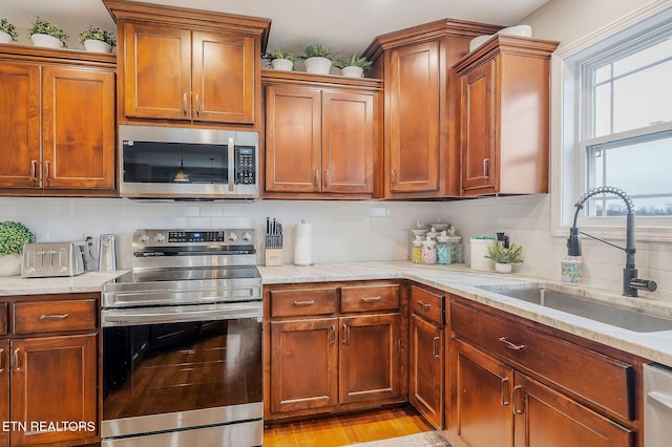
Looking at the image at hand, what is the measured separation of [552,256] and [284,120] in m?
1.87

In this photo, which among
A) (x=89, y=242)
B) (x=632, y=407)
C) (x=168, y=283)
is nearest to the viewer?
(x=632, y=407)

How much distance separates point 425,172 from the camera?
8.16 ft

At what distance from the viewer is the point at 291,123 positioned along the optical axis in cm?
253

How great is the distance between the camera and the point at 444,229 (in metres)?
2.99

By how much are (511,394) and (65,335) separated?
215cm

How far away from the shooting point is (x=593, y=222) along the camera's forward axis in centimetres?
197

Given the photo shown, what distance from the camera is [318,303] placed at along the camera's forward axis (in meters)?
2.24

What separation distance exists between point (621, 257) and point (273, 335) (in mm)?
1837

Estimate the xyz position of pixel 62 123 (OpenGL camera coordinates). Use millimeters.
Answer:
(-1622, 595, -2203)

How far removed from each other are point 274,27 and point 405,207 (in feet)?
5.42

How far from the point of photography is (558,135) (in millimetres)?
2086

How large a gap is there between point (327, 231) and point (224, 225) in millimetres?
779

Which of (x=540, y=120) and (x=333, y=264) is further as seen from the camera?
(x=333, y=264)

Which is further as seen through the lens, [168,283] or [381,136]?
[381,136]

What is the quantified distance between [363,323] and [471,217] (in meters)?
1.21

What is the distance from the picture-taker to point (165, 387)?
1.99 meters

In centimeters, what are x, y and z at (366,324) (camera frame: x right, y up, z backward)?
(19, -63, -231)

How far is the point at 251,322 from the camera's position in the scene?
2.08 m

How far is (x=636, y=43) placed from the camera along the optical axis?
179 cm

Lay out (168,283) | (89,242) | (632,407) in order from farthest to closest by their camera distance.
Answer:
(89,242) > (168,283) > (632,407)

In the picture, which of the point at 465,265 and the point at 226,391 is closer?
the point at 226,391

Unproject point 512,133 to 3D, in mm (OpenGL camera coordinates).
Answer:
(997, 506, -2094)
